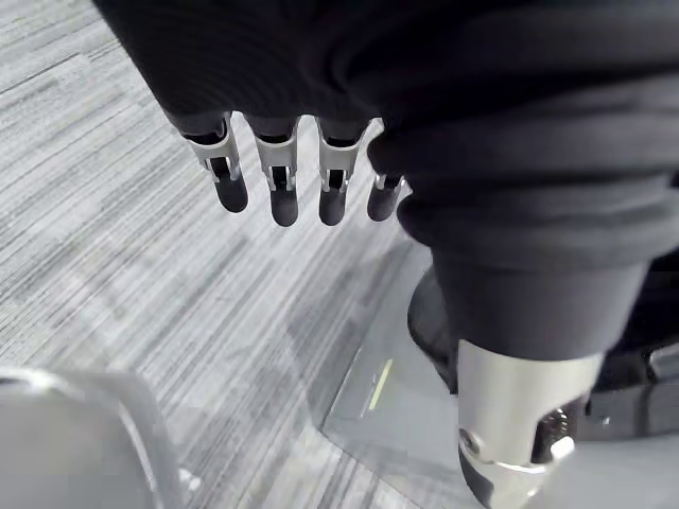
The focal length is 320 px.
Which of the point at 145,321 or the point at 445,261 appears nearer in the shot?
the point at 445,261

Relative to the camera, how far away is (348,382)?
2.089ft

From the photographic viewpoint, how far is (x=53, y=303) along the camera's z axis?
463 millimetres

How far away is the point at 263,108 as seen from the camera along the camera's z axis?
2.98 inches

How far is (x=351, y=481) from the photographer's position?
1.939ft

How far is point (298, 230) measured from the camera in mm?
696

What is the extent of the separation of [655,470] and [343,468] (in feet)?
1.59

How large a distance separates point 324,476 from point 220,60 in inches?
25.82

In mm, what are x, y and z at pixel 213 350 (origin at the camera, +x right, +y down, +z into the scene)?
(-227, 143, 545)

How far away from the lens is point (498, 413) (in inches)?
2.99

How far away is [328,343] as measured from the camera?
0.64 m

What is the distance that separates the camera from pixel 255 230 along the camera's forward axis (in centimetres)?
65.3

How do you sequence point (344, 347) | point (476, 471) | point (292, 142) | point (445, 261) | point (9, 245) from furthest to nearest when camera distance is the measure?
point (344, 347), point (9, 245), point (292, 142), point (476, 471), point (445, 261)

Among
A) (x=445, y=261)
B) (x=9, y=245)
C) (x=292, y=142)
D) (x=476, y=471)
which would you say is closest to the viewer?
(x=445, y=261)

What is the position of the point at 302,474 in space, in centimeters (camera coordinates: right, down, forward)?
(-7.7, 35.9, 55.5)

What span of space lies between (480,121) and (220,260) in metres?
0.61

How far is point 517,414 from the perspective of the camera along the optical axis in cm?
7.2

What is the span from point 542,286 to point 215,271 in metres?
0.60

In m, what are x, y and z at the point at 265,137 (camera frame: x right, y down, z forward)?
(-0.036, -0.057, 0.142)

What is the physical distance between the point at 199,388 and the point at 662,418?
21.74 inches

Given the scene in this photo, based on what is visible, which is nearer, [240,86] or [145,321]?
[240,86]

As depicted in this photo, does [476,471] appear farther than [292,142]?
No

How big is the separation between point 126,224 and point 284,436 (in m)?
0.45
